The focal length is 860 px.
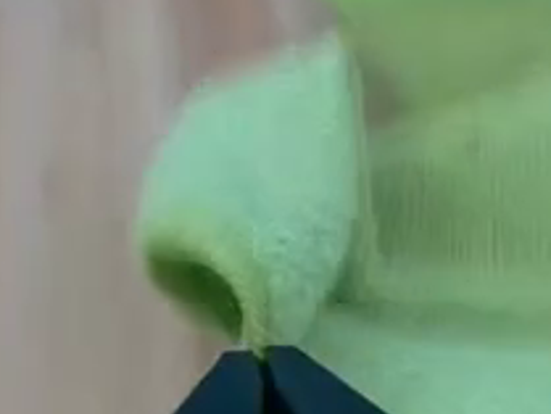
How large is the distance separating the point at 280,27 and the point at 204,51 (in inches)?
1.07

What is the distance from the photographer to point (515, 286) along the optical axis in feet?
0.728

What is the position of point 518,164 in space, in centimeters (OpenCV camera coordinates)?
(6.1, -1.1, 22.9)

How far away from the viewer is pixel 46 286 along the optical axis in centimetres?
27.1

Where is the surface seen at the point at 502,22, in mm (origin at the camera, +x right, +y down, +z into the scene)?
(63, -52, 252)

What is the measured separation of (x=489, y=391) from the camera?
0.218 m

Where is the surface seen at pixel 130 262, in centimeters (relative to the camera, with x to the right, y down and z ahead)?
(-4.6, 1.8, 26.6)

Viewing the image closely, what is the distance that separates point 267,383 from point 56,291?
0.617ft

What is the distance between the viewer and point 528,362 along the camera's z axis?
218mm

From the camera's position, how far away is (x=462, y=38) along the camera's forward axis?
0.254m

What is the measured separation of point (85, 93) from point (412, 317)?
14.3 centimetres

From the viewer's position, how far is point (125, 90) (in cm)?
29.4

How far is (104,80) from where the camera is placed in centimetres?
29.9

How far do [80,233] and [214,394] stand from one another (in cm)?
19.5

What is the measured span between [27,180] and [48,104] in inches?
1.19

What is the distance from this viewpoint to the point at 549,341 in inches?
8.57

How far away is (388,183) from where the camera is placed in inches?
9.26
